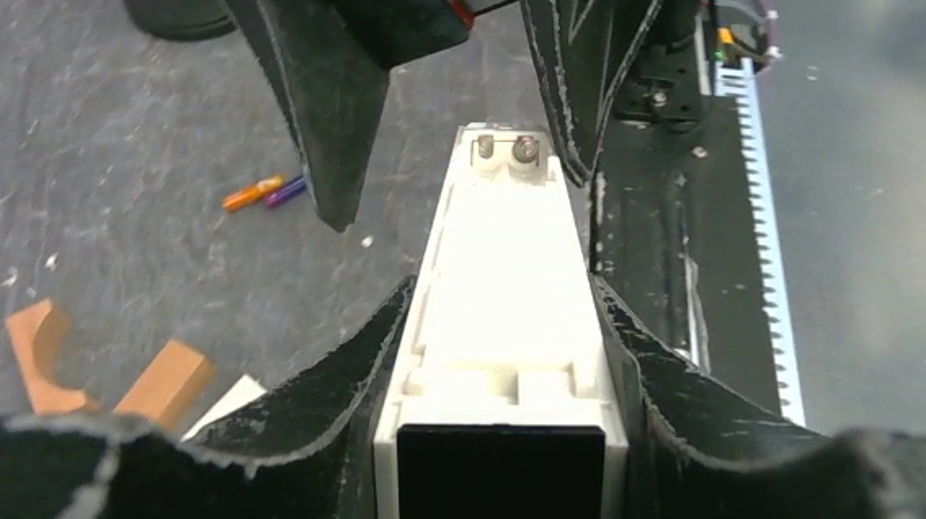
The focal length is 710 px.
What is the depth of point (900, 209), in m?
0.52
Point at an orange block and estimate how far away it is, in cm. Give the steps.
Position in the image: (178, 372)
Edges: (144, 372), (188, 406)
Span in pixels = √((188 - 144)² + (406 - 372)²) = 56 px
True span ≈ 3.1 cm
Distance = focal length × true span / span in pixels = 710 × 3.1 / 56 = 39.3 cm
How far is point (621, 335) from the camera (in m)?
0.11
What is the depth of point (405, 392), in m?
0.09
